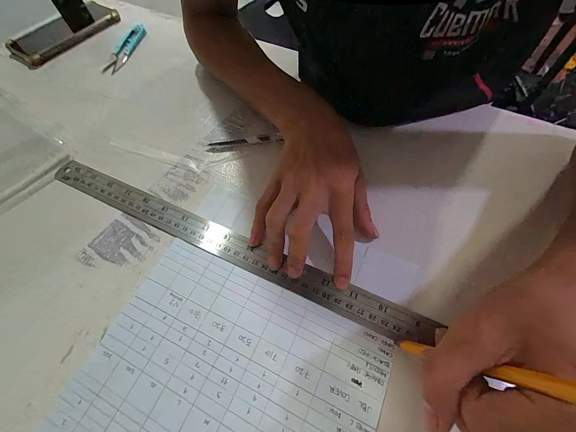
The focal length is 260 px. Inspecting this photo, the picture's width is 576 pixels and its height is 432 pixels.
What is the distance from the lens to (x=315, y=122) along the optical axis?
0.815ft

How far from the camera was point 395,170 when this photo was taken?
284 mm

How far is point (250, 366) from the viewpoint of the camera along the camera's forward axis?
202 millimetres

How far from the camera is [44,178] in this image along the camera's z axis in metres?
0.293

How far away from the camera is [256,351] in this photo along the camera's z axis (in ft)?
0.679

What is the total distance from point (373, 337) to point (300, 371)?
0.206 ft

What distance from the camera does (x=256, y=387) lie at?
19.5cm

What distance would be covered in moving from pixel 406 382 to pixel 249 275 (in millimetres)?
147

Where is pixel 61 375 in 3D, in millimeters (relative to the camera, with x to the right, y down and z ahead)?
(-176, 124, 204)

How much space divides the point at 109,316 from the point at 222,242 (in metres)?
0.112

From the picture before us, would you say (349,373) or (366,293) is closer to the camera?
(349,373)

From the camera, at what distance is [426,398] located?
131 mm

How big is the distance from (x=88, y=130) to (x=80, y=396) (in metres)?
0.292

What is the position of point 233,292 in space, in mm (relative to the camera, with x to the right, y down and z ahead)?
(-48, 67, 230)

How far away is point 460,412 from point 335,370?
9.2cm

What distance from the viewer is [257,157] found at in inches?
11.92

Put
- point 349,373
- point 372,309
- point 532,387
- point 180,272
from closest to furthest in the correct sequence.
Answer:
point 532,387 < point 349,373 < point 372,309 < point 180,272

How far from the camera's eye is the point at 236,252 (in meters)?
0.248

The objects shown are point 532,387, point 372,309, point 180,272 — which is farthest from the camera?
point 180,272

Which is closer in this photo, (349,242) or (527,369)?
(527,369)

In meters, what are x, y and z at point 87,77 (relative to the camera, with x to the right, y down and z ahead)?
(-0.305, -0.211, 0.399)

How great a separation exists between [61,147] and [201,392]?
316 mm
